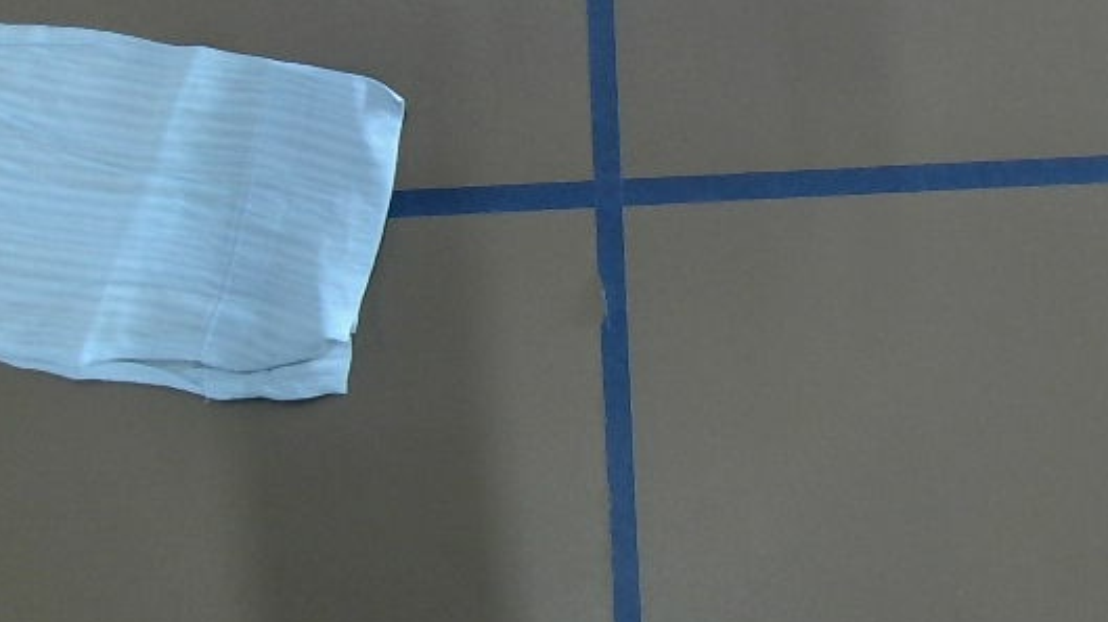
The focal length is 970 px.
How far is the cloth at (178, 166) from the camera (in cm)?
34.3
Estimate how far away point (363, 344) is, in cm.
34.6
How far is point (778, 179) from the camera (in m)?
0.352
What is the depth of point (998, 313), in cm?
35.4
